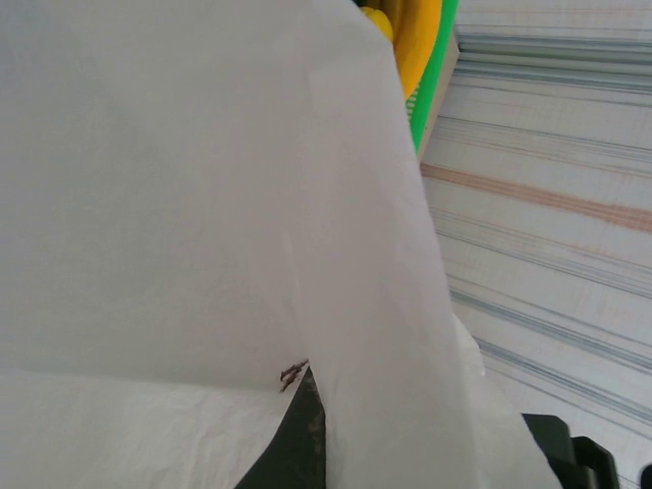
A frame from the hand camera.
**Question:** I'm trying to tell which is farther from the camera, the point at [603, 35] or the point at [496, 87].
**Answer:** The point at [496, 87].

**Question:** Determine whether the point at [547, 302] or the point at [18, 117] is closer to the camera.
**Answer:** The point at [18, 117].

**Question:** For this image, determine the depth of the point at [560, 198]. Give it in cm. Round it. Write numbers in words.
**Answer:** Seventy-two centimetres.

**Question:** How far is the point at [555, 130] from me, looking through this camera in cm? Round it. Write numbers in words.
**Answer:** Seventy-three centimetres.

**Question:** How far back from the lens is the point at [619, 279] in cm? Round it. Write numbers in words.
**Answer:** Sixty-six centimetres.

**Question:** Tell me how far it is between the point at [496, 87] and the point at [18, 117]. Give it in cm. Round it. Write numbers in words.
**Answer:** Eighty-three centimetres.

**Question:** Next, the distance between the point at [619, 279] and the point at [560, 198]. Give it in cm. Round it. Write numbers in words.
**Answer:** Seventeen centimetres.

